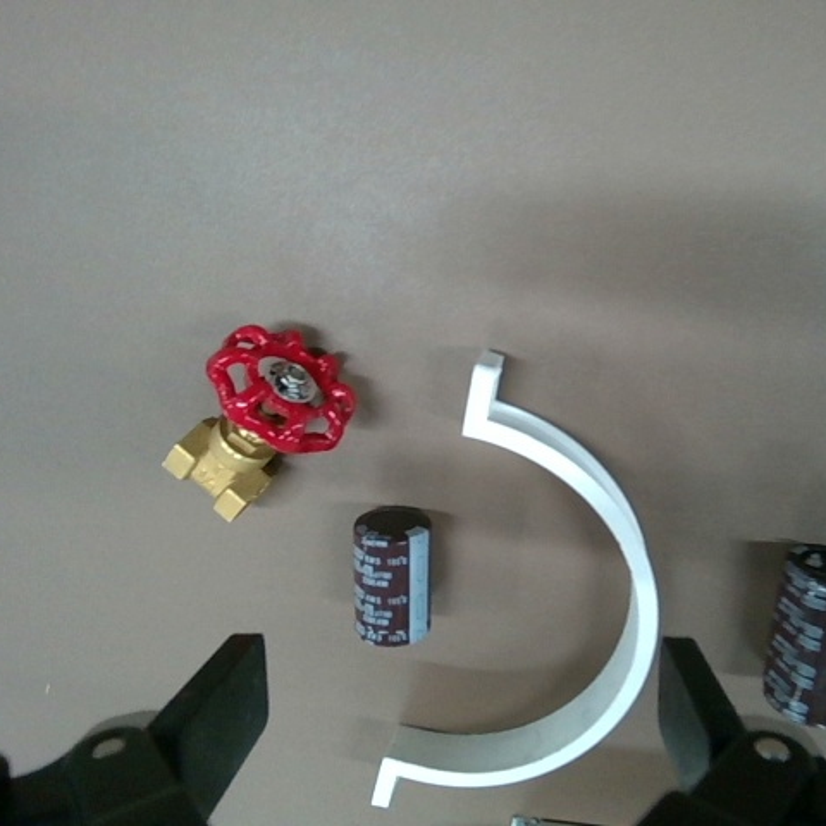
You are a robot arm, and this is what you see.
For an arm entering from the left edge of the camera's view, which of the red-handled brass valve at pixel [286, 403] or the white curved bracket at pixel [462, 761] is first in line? the red-handled brass valve
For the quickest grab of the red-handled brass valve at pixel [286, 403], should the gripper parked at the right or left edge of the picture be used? left
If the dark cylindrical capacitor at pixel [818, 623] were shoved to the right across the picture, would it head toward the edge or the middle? the edge
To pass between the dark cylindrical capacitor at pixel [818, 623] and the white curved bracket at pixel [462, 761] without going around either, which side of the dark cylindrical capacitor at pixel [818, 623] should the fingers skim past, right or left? left
